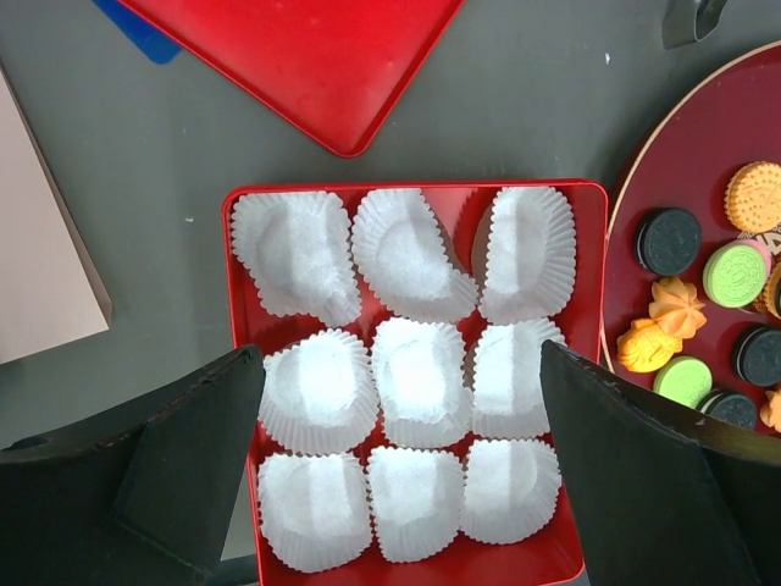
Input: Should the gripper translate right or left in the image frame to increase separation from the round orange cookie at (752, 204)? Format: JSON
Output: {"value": "left"}
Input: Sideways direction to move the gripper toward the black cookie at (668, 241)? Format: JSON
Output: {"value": "right"}
